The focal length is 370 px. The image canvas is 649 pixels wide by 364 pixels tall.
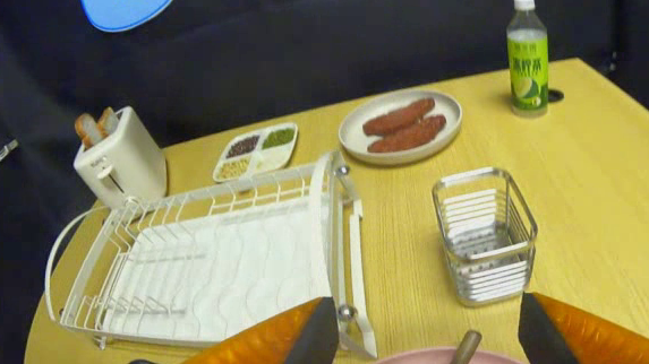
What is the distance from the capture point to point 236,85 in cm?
78.9

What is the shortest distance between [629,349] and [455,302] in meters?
0.257

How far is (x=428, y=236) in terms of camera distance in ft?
1.287

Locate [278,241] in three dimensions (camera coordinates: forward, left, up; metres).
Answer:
(0.465, 0.061, -0.085)

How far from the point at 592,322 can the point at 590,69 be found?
0.662 m

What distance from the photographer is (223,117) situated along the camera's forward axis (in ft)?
2.764

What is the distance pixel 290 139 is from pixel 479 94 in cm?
34.2

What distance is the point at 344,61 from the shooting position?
746mm

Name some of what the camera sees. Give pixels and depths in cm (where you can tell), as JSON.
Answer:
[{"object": "green bottle", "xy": [527, 58], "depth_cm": 42.2}, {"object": "white toaster", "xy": [118, 159], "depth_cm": 57.3}, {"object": "white dish rack", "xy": [211, 262], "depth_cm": 47.9}, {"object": "wire basket", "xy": [486, 234]}]

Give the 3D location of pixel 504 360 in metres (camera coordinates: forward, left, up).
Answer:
(0.234, -0.128, -0.166)

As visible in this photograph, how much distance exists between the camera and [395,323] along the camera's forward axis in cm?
32.3

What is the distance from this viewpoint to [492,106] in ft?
1.770

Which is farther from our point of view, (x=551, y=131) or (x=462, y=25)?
(x=462, y=25)

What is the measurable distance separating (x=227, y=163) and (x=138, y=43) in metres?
0.416

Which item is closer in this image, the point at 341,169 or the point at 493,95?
the point at 341,169

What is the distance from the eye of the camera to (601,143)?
1.274 ft

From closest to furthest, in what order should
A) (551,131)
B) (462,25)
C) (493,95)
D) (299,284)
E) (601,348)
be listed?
(601,348) → (299,284) → (551,131) → (493,95) → (462,25)

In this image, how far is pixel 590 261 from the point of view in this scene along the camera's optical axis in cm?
28.1
